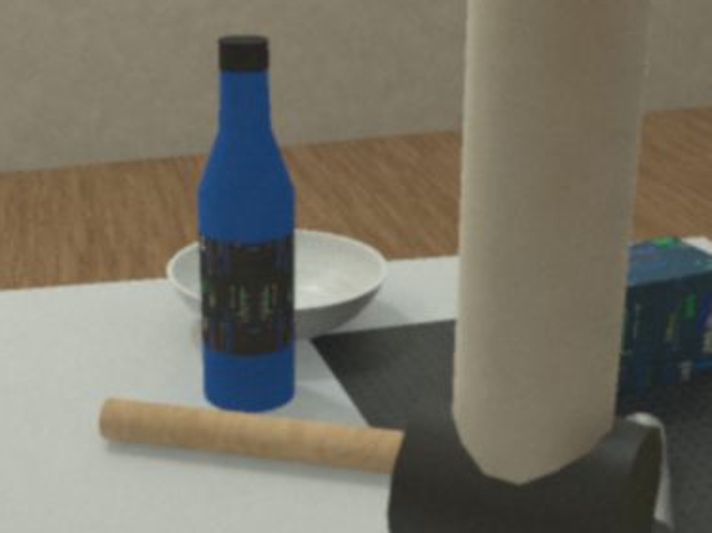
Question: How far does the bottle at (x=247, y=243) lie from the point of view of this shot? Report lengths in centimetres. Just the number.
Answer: 71

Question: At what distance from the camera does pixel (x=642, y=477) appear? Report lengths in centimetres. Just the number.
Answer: 42

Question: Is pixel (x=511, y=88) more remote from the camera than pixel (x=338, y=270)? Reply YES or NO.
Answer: NO.

